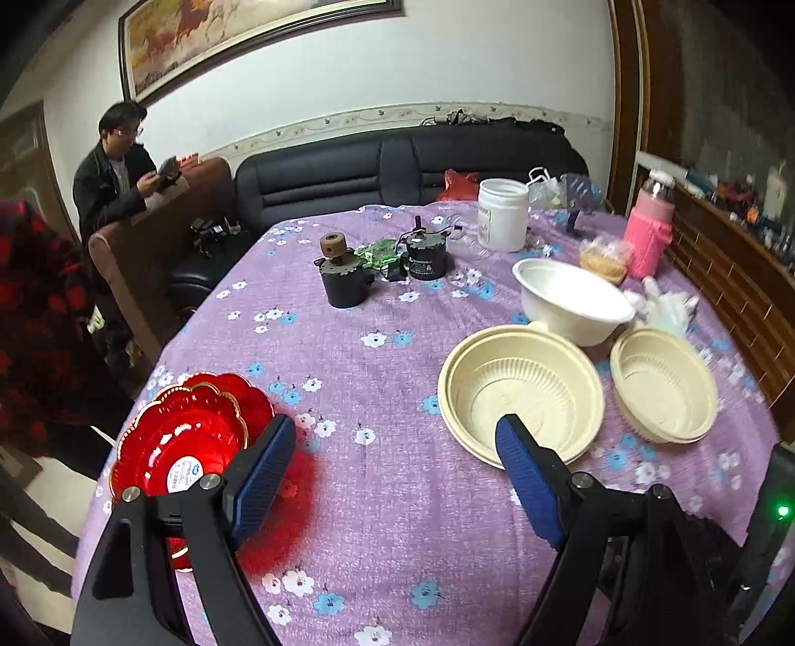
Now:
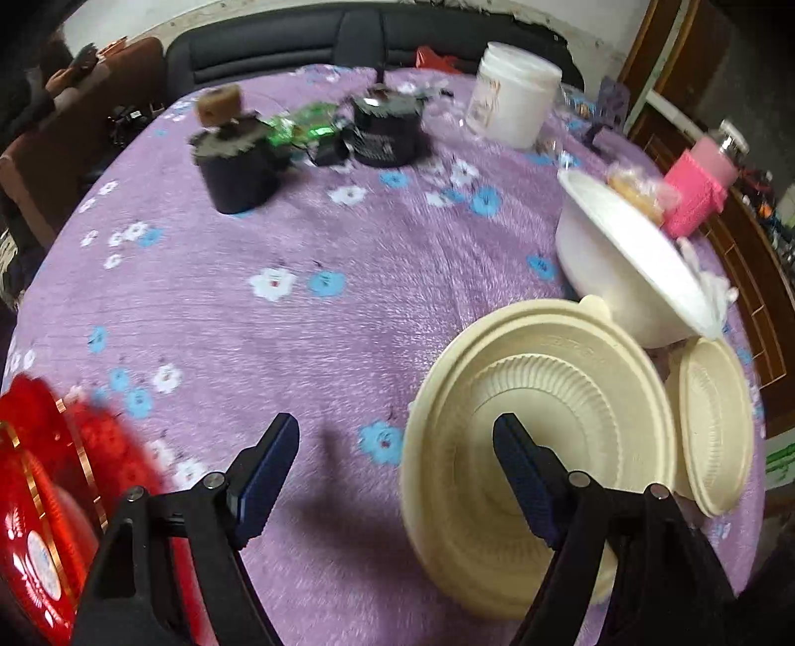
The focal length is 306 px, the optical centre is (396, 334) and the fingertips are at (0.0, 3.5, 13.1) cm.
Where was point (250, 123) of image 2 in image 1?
[351, 255]
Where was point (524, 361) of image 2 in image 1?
[500, 363]
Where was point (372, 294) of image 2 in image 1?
[426, 342]
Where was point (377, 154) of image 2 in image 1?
[423, 272]
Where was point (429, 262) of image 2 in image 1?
[454, 325]
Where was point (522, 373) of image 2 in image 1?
[502, 370]
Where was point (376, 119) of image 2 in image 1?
[420, 251]
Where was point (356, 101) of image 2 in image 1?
[407, 241]
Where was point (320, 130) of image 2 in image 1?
[389, 259]
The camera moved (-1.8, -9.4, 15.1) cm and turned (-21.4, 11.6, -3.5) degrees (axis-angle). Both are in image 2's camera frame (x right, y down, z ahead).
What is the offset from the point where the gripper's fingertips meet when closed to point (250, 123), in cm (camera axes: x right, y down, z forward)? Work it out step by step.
Match in image 1: (351, 255)
Lens distortion: too large to triangulate
Depth ~ 16.4 cm
Right of the camera ~ -10.6 cm
Down from the camera ~ -15.4 cm
Offset = (right, down, depth) - fingertips = (-10.6, -15.4, 16.4) - (0.0, 3.5, 13.1) = (-10.6, -18.9, 3.3) cm
Would closing now pinch that exact spot? no
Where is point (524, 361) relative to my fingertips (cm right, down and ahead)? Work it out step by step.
Match in image 1: (500, 363)
Lens distortion: small
With the camera's turn undone = (500, 363) rotated by (21.4, -11.6, 3.5) degrees = (438, 252)
Parallax in y = 252 - 361 = -109 px
Pixels from centre = 252 - 334 = -82 px
Depth = (focal length * move down - pixels from centre * move ahead) / parallax = (306 * (-9.4) - (-82) * 15.1) / (-109) = (-2876.4 - (-1238.2)) / (-109) = -1638.2 / (-109) = 15.0 cm
Right of the camera ~ 6.7 cm
Down from the camera ~ 1.4 cm
Offset = (right, down, depth) - fingertips = (6.7, 1.4, 15.0) - (0.0, 3.5, 13.1) = (6.7, -2.1, 1.9) cm
Would closing now pinch that exact spot? no
